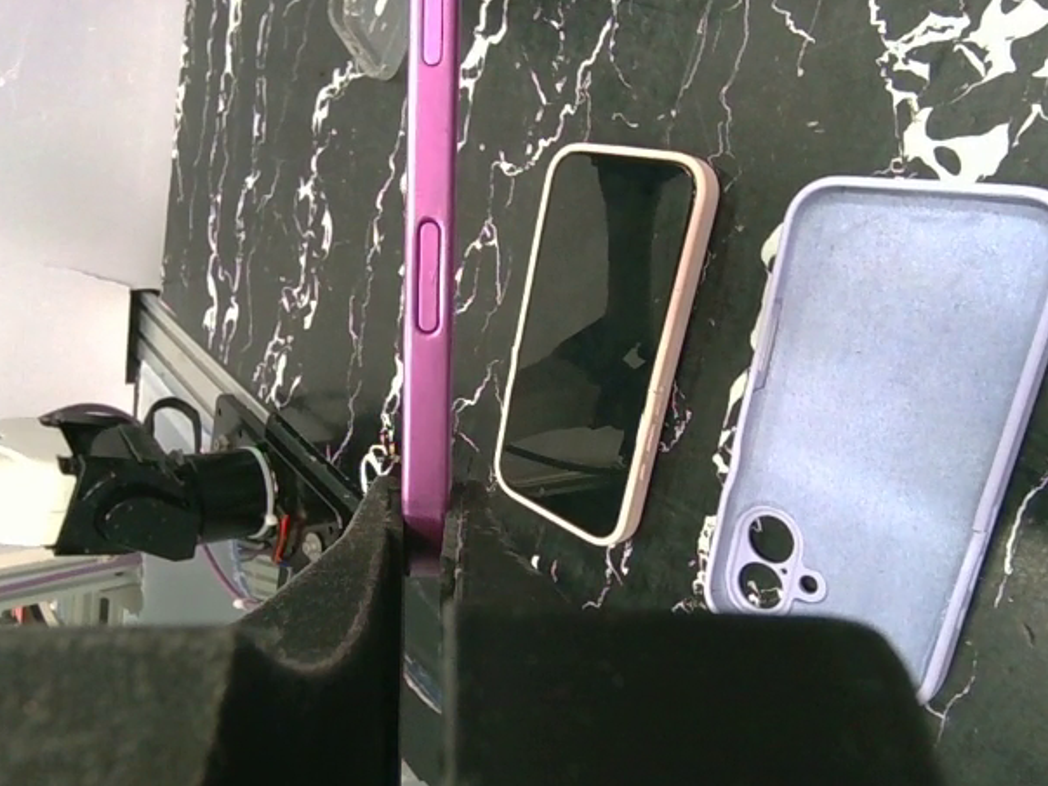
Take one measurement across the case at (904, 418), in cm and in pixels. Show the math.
Actual span ≈ 8.0 cm
Opposite edges: (751, 369), (1016, 455)
Apparent span = sqrt((1016 - 751)^2 + (455 - 369)^2) = 279 px
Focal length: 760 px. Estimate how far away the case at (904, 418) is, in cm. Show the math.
Distance = focal length * actual span / apparent span = 760 * 8.0 / 279 = 21.8 cm
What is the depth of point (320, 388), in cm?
48.1
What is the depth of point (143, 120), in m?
0.665
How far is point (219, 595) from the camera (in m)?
0.624
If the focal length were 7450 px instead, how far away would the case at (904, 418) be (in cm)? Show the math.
Distance = focal length * actual span / apparent span = 7450 * 8.0 / 279 = 213.6 cm
